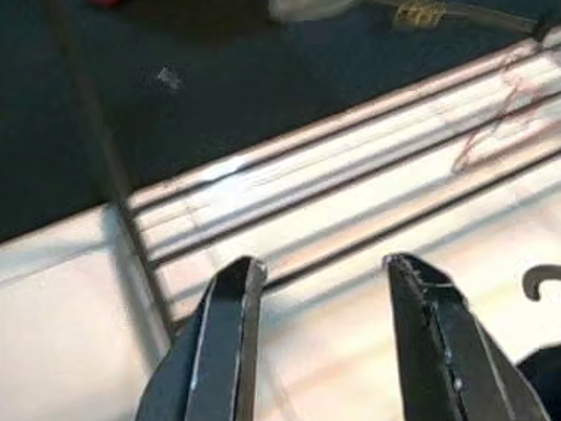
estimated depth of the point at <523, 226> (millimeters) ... 1026
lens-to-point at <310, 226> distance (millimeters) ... 1052
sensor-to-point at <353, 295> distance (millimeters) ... 971
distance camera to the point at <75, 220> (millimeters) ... 1091
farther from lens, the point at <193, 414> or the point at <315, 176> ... point at <315, 176>
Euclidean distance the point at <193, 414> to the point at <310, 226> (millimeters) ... 980
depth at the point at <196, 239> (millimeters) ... 1046
